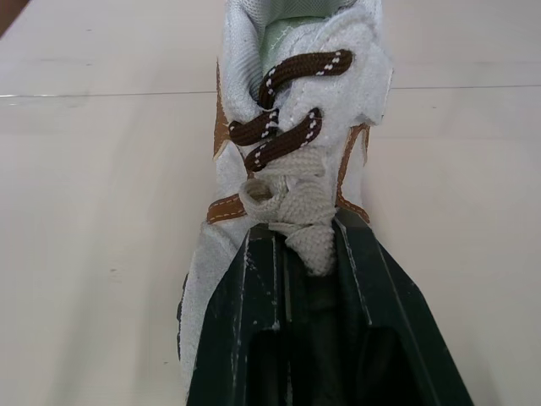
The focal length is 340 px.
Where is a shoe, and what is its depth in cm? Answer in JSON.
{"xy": [305, 74], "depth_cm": 7.2}
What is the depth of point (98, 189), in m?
0.186
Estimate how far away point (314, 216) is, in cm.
7.3
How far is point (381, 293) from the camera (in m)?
0.061
